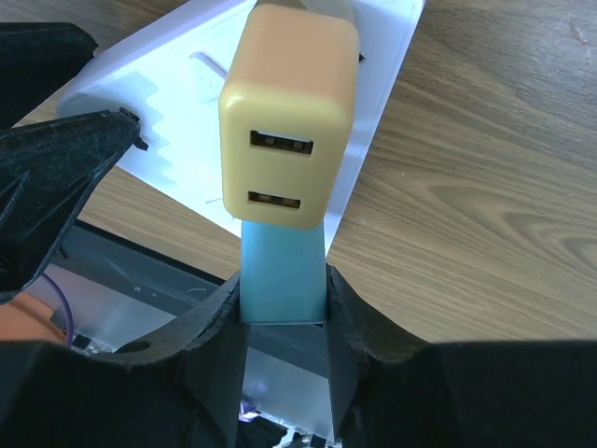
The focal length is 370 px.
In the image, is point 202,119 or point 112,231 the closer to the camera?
point 202,119

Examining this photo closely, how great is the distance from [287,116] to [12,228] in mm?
117

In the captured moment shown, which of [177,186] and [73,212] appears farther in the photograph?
[177,186]

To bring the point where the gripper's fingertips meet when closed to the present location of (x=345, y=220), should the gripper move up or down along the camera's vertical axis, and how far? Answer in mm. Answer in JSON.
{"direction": "up", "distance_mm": 23}

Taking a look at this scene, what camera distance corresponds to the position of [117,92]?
12.2 centimetres

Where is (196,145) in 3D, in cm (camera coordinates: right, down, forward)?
(-3.9, -3.0, 13.7)

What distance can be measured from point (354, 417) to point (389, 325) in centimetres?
2.3

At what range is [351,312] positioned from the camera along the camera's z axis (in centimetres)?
9.4

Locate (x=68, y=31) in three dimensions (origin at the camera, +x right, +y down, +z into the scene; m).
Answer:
(-0.084, -0.070, 0.131)

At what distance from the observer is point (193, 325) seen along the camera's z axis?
8.7 centimetres

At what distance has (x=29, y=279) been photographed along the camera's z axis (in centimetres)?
13.9

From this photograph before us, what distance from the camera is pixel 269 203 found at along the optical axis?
89 millimetres

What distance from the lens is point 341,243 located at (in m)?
0.226

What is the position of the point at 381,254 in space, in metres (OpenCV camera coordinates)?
(0.049, 0.017, 0.222)

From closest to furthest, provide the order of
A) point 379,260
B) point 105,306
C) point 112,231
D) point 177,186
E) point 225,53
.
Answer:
1. point 225,53
2. point 177,186
3. point 379,260
4. point 112,231
5. point 105,306

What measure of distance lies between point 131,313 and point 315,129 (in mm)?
471

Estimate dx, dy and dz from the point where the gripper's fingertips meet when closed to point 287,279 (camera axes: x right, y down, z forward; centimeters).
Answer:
(0.2, -0.4, -4.1)

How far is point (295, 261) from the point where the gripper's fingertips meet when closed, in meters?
0.040

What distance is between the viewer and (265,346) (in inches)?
15.85

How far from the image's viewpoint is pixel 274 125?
0.069 metres

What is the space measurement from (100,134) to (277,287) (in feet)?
0.255

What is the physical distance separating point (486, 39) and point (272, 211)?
0.092 metres

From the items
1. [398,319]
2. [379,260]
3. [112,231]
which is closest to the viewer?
[379,260]

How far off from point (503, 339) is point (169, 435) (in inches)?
10.40

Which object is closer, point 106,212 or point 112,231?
point 106,212

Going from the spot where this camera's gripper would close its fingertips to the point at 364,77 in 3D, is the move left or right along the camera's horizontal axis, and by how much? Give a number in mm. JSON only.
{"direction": "right", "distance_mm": 23}

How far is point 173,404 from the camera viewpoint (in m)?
0.060
